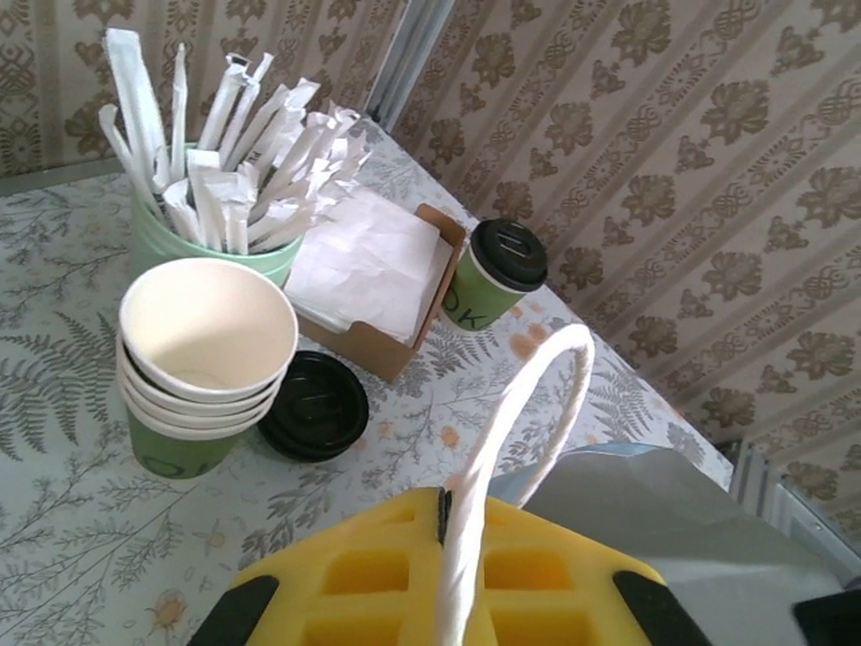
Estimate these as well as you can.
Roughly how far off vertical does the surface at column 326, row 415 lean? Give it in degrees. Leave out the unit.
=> 89
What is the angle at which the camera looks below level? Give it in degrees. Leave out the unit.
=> 43
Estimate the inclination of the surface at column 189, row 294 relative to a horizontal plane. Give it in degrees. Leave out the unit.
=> 72
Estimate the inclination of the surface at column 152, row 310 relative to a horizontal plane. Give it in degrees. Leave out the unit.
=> 73
